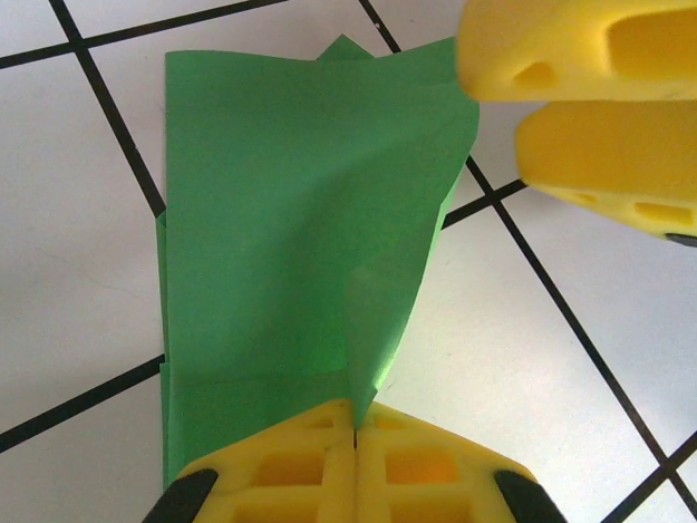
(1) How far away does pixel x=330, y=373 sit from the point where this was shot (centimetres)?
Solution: It's about 11.9 centimetres away.
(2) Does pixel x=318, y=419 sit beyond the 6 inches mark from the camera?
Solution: Nope
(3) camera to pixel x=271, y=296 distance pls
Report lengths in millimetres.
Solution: Roughly 123 millimetres.
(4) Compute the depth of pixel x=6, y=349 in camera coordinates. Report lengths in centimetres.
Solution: I'd estimate 10.5 centimetres.
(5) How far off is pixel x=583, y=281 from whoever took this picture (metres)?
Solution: I'd estimate 0.151 metres.
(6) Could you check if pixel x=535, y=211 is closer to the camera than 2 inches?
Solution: Nope
